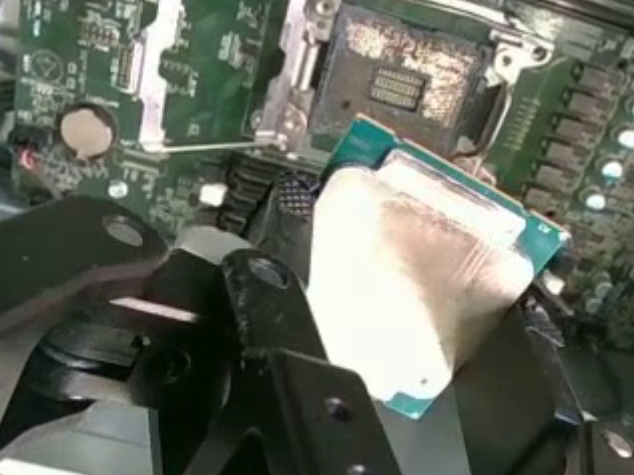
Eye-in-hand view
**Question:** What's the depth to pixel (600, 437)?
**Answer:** 11.2 cm

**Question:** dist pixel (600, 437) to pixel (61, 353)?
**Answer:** 7.6 cm

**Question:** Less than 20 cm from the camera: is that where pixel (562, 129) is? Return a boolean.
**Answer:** False

